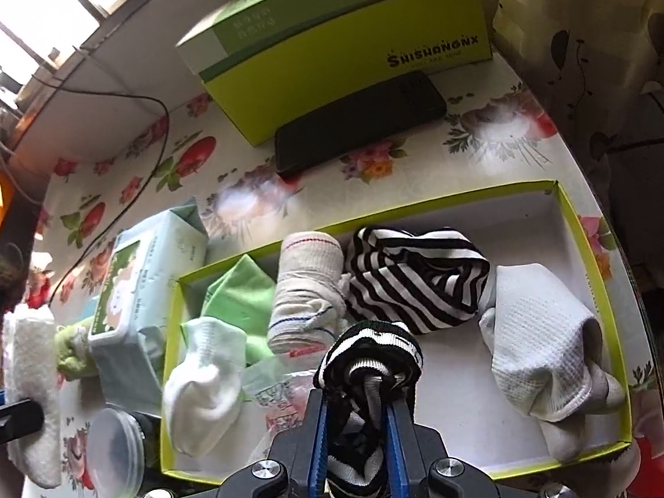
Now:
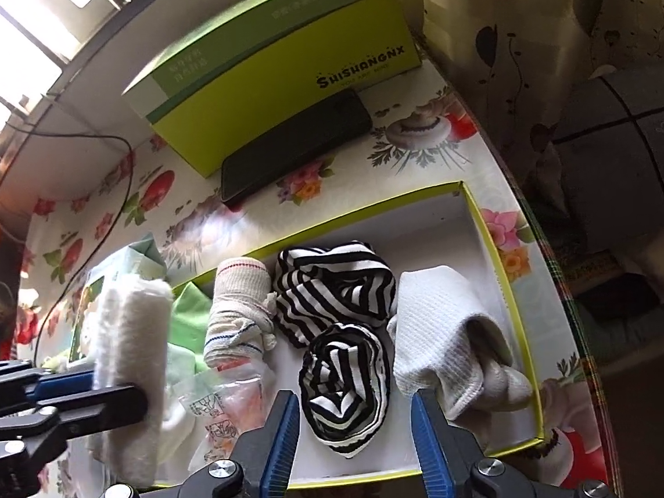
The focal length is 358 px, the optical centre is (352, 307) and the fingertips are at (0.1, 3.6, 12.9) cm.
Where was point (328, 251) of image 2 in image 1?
[420, 235]
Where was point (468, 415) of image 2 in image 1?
[569, 417]
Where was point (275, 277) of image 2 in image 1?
[348, 257]
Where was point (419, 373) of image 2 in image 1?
[531, 372]
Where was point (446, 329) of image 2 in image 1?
[564, 329]
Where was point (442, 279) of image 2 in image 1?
[541, 277]
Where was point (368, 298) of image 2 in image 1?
[462, 289]
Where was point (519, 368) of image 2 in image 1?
[611, 373]
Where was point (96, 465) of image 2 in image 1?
[119, 450]
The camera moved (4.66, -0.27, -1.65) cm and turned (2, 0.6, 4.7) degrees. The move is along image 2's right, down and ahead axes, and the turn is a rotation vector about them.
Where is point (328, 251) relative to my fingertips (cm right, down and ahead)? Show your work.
Same point in image 1: (420, 235)
Lens distortion: small
Without the rotation = (420, 235) rotated by (-2, -0.6, -4.7) degrees = (410, 243)
Shift in x = 410 - 328 = 82 px
Pixels from centre = 410 - 352 = 58 px
Depth = (focal length · move right - pixels from centre · move ahead) / shift = (358 · 4.66 - 58 · (-1.65)) / 82 = (1668.28 - (-95.7)) / 82 = 1763.98 / 82 = 21.5 cm
Right of the camera = (x - centre x) · depth / focal length = (328 - 352) · 21.5 / 358 = -1.4 cm
Down from the camera = (y - centre y) · depth / focal length = (251 - 307) · 21.5 / 358 = -3.4 cm
From the fingertips = (right, down, depth) - fingertips = (-1.4, -3.4, 21.5) - (0.1, 3.6, 12.9) = (-1.5, -7.0, 8.6) cm
Between the fingers? no
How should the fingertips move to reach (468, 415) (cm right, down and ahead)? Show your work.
Same point in image 1: (569, 417)
Lens distortion: too large to triangulate
Estimated depth ≈ 14.8 cm
Right of the camera ≈ 5.1 cm
Down from the camera ≈ 4.8 cm
From the fingertips = (right, down, depth) - fingertips = (5.1, 4.8, 14.8) - (0.1, 3.6, 12.9) = (5.0, 1.2, 1.9) cm
Between the fingers? no
